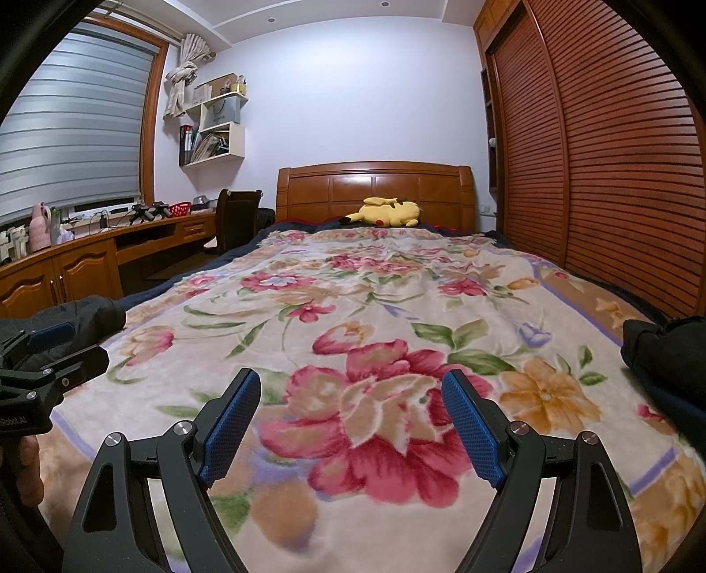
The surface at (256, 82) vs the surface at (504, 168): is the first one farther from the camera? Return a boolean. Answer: true
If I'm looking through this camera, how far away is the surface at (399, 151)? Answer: about 1.86 m
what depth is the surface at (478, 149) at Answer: about 1.74 m
